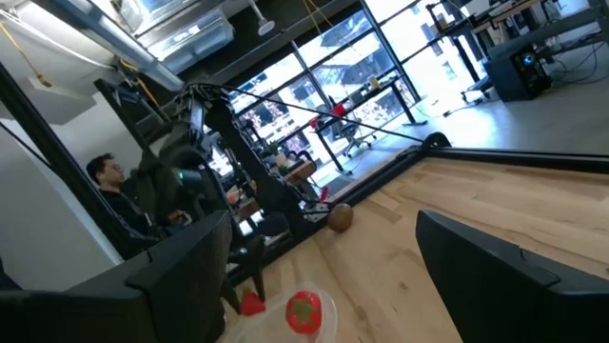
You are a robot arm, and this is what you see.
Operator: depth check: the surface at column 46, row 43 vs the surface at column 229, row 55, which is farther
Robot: surface at column 229, row 55
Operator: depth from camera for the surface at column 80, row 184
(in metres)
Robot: 0.67
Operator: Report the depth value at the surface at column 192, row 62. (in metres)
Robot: 3.97
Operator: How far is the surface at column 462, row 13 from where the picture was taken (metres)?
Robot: 3.50
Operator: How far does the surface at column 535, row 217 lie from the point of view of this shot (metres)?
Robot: 0.38
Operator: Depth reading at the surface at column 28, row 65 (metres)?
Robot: 2.65
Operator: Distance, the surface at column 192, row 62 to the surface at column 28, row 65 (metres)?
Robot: 1.70
